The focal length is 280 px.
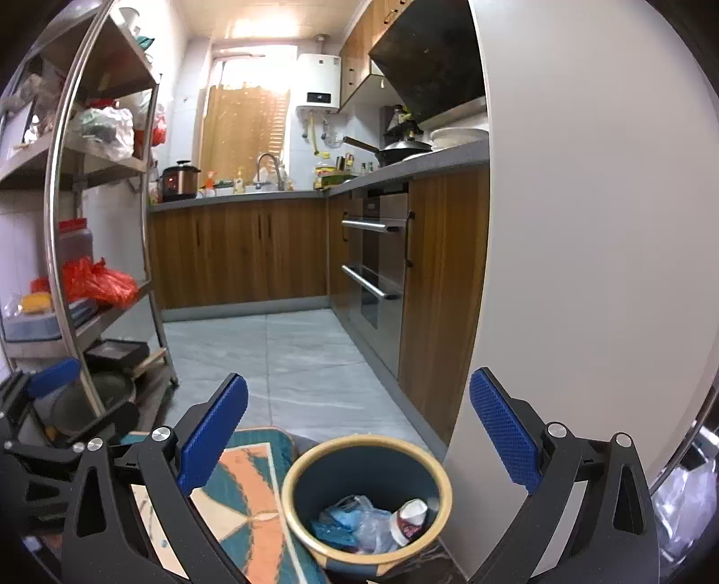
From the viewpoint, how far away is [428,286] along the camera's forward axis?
66.4 cm

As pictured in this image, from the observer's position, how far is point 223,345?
1329 millimetres

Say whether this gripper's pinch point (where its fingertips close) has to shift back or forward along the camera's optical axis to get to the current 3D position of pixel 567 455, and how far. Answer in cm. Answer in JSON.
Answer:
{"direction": "back", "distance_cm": 7.8}

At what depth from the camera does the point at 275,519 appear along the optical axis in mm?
301

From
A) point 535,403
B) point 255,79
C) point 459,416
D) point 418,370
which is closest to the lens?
point 535,403

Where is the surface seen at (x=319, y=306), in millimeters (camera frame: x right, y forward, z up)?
(-273, 1855, -62)

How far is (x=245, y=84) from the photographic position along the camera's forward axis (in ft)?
5.572

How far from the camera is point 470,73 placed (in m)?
0.843

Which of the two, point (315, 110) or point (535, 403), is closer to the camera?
point (535, 403)

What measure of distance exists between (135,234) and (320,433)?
1.453m

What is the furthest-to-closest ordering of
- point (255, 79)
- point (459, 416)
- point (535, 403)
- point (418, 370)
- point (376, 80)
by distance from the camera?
point (255, 79) → point (376, 80) → point (418, 370) → point (459, 416) → point (535, 403)

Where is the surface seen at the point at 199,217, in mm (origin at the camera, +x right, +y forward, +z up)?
(-977, 1441, 486)

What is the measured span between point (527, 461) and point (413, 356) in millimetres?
726

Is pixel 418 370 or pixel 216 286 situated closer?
pixel 418 370

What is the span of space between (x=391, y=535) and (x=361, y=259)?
3.197 feet

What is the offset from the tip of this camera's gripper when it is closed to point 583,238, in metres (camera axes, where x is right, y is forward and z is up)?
(0.201, 0.057, 0.090)

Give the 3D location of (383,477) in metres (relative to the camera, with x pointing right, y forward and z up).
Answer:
(0.044, 0.450, -0.346)

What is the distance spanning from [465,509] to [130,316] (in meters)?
1.613

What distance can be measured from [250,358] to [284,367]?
0.200 meters

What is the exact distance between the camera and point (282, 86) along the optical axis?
70.64 inches

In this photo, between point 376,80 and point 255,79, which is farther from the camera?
point 255,79

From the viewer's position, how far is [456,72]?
90.6cm

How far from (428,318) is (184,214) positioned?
154.5cm

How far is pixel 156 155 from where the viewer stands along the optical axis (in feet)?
4.489

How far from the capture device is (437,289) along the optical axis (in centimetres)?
62.7

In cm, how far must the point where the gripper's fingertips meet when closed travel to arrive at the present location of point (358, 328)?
113.2

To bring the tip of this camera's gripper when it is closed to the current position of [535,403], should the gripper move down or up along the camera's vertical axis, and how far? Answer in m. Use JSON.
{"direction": "down", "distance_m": 0.083}
